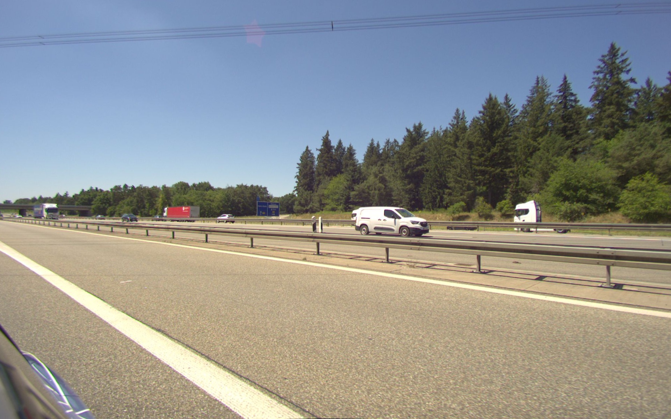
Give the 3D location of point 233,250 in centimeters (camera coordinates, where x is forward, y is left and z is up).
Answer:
(1539, 425, -182)

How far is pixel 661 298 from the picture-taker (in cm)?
607

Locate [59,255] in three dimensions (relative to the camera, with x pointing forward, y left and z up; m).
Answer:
(14.03, 10.91, -1.85)

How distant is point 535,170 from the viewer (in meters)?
73.1

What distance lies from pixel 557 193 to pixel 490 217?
10.8m

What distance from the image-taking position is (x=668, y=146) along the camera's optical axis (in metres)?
59.7

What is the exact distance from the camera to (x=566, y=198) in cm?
5382

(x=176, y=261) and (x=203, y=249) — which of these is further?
(x=203, y=249)

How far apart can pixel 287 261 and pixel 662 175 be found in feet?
235

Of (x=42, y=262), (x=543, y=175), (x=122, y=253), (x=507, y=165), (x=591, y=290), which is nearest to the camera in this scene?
(x=591, y=290)

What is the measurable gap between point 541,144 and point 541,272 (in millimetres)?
78226

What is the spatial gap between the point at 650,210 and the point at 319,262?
54.6 metres

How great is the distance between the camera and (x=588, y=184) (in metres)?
52.7

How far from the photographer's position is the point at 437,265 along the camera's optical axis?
10.7m

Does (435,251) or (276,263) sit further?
(276,263)

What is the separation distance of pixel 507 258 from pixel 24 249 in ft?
68.6

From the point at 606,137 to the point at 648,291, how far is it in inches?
3479

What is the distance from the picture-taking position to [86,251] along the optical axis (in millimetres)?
15384

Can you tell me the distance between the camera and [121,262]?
11479 millimetres

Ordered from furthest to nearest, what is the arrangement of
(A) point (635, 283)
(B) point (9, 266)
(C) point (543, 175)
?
(C) point (543, 175), (B) point (9, 266), (A) point (635, 283)

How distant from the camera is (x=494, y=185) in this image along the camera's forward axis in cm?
7925

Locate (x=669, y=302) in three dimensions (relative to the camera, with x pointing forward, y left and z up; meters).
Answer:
(5.78, -5.62, -1.53)

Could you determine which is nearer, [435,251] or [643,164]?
[435,251]
